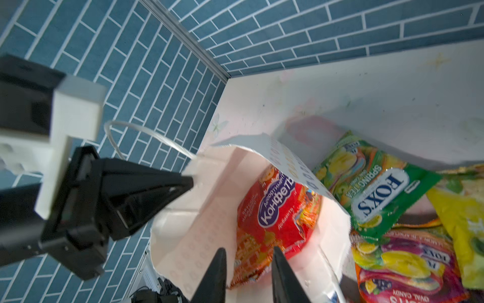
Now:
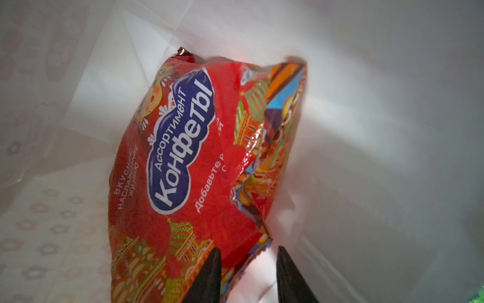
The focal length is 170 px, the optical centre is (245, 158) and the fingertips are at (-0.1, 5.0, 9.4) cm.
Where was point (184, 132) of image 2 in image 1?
[280, 192]
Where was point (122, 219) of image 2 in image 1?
[243, 225]
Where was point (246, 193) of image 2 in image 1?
[300, 222]
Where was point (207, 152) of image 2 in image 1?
[288, 203]
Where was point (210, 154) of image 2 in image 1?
[289, 204]
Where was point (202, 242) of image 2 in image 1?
[278, 240]
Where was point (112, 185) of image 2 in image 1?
[241, 209]
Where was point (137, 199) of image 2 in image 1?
[252, 218]
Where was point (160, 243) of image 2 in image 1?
[259, 238]
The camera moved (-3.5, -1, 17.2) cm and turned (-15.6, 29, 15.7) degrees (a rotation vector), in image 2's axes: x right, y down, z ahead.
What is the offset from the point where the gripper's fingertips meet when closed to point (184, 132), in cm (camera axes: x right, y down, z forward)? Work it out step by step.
Match in image 1: (280, 192)
Lens distortion: small, but non-square pixels can throw off triangulation
Depth by eye ≈ 13.3 cm
Right of the camera = (x − centre x) × depth ÷ focal length = (184 − 245) × 13.3 ÷ 170 = -4.8 cm
Down from the camera = (y − centre y) × depth ÷ focal length = (132 − 158) × 13.3 ÷ 170 = -2.0 cm
From the fingertips = (right, down, depth) − fingertips = (-4.8, -2.0, 13.3) − (-0.1, 5.0, 9.4) = (-4.7, -7.0, 3.9) cm
If I closed now, would that point be between the fingertips? no
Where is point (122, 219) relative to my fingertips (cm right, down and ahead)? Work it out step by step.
Match in image 1: (243, 225)
Lens distortion: small, but non-square pixels can throw off triangulation
Depth by eye ≈ 16.6 cm
Right of the camera ≈ -12.1 cm
Down from the camera ≈ 5.5 cm
From the fingertips = (right, down, depth) − fingertips = (-12.1, 5.5, 16.6) − (-0.1, 5.0, 9.4) = (-12.0, 0.5, 7.2) cm
If I closed now, would that point be between the fingertips? no
